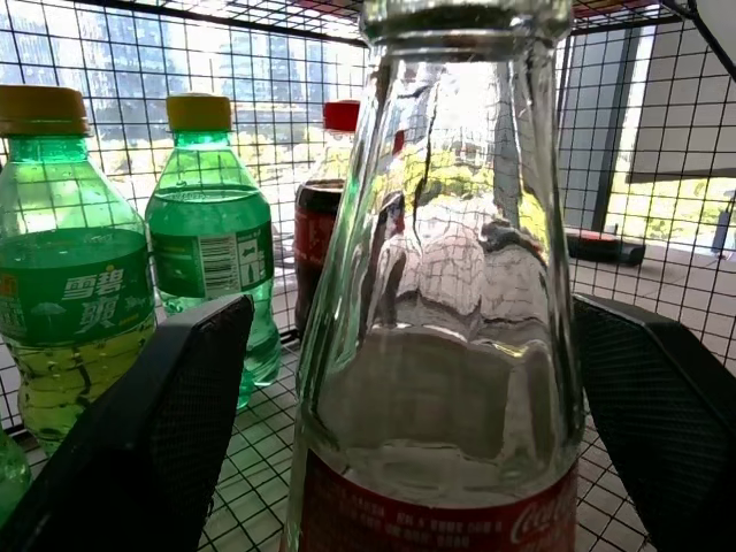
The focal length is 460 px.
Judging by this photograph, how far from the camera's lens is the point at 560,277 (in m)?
0.071

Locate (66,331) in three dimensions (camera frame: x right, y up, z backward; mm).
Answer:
(-120, -22, -175)

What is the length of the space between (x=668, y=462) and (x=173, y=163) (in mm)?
218

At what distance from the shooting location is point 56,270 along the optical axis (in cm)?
17.0

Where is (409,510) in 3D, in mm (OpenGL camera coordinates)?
(6, -34, -65)

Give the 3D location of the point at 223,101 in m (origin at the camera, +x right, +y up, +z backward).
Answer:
(-0.071, 0.083, -0.216)

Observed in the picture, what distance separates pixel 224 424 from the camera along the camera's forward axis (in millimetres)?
82

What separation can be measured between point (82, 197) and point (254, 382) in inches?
5.01

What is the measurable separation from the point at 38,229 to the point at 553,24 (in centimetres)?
18.5

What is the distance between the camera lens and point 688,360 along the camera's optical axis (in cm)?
6.5

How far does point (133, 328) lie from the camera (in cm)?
19.4

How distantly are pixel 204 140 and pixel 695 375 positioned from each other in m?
0.211

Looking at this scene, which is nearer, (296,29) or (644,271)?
(296,29)

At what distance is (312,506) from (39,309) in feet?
0.501

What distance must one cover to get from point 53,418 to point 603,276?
0.487 m

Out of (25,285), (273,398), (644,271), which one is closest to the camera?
(25,285)

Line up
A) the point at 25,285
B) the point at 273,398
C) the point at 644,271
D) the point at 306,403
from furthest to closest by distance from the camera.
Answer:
the point at 644,271 → the point at 273,398 → the point at 25,285 → the point at 306,403

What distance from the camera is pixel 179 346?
0.219ft

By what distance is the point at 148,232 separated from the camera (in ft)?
0.707

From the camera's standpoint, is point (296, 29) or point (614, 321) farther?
point (296, 29)

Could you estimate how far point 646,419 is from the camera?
0.068m

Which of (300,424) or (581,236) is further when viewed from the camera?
(581,236)

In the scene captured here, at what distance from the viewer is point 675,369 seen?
0.211ft
